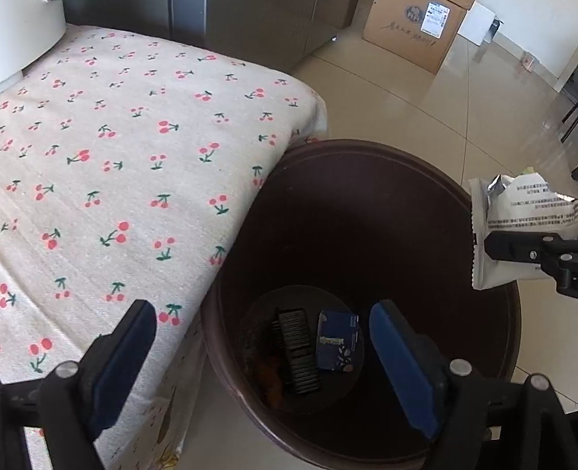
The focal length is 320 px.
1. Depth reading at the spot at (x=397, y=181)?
282 mm
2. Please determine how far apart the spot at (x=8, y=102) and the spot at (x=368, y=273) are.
466 mm
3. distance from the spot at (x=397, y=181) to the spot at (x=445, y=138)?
646 mm
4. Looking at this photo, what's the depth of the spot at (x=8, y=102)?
191 mm
